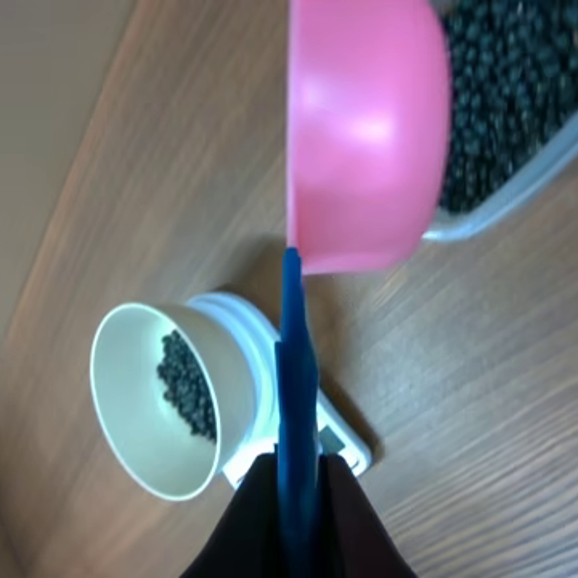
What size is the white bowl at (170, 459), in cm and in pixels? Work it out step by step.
Physical size ≈ 16.6 cm
Edge pixels: (172, 305), (172, 500)
Apparent size = 500 − 305 = 195 px
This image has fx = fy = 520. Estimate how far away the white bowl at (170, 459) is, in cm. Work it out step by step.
Distance = focal length × physical size ÷ apparent size = 520 × 16.6 ÷ 195 = 44.3 cm
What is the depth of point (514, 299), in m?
0.34
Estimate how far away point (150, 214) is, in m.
0.55
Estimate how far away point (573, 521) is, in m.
0.34
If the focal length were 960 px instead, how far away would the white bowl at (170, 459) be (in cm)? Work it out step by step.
Distance = focal length × physical size ÷ apparent size = 960 × 16.6 ÷ 195 = 81.7 cm
